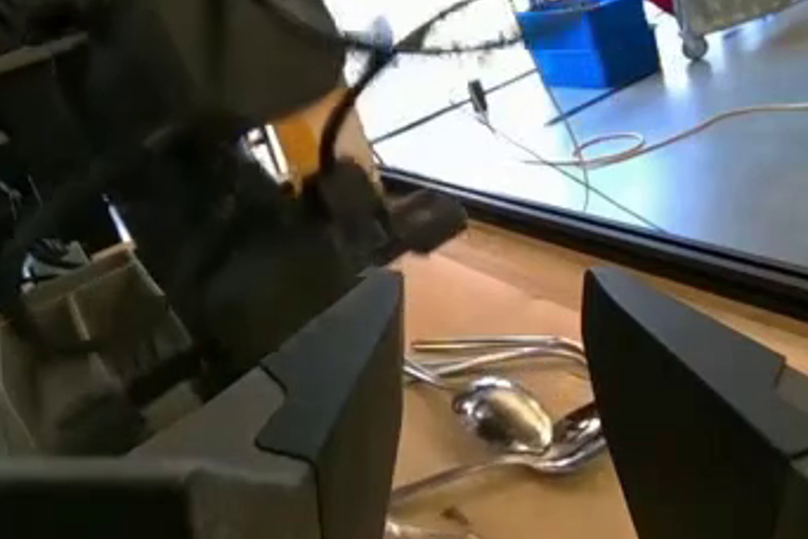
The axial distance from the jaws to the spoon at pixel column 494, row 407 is 0.237 meters.
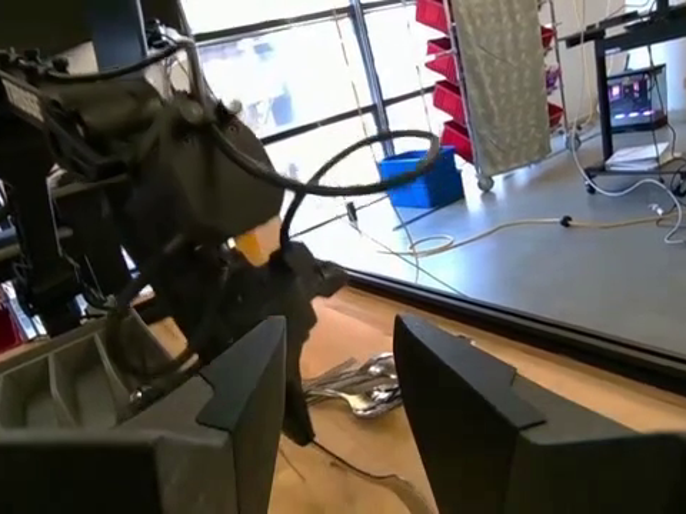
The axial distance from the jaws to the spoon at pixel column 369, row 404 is 0.228 meters.
